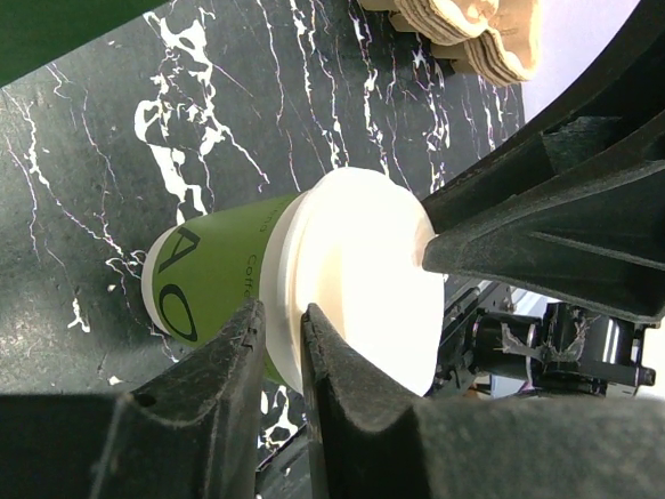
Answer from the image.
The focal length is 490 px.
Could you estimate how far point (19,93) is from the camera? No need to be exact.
19 centimetres
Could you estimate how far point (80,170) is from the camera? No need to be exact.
21 centimetres
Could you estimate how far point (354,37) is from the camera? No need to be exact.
36 centimetres
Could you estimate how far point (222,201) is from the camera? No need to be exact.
27 centimetres
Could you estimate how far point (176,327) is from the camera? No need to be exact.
21 centimetres
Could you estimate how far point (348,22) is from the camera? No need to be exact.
36 centimetres
